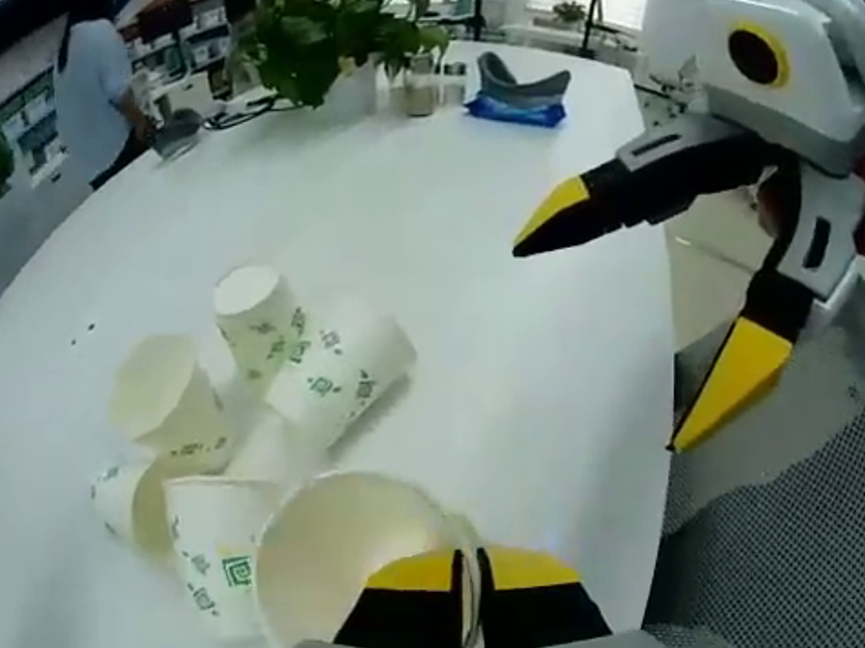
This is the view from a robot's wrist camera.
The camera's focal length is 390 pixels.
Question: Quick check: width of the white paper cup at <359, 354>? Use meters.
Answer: 0.056 meters.

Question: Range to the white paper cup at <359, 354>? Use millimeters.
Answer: 227 millimeters.

